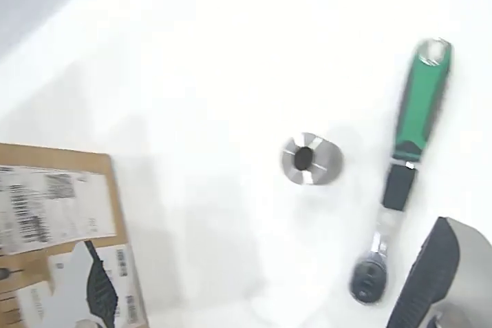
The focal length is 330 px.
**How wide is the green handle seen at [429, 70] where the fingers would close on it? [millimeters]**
26mm.

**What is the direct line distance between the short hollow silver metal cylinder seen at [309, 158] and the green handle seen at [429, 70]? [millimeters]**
106mm.

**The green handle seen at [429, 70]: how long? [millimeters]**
92mm.

